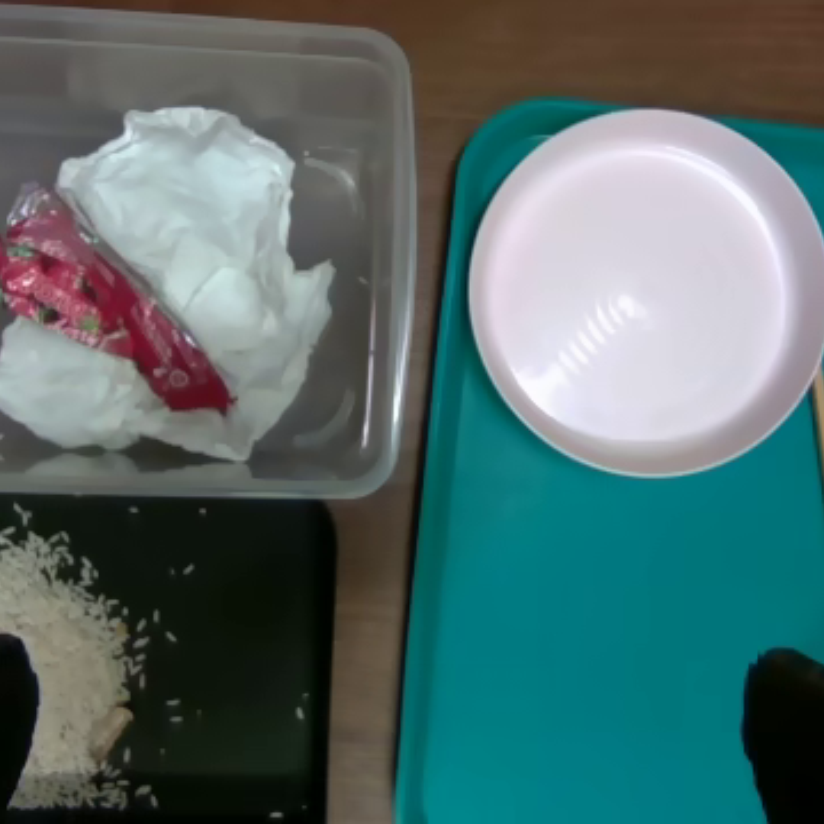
Q: Is the crumpled white napkin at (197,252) at a distance of less than 600 millimetres from the tips of the gripper fingers?
A: yes
Q: My fingers vs the red shiny wrapper: how far apart, left to right? (in millimetres)
A: 147 millimetres left or so.
Q: left or right for the black tray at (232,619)
A: Going by the photo, left.
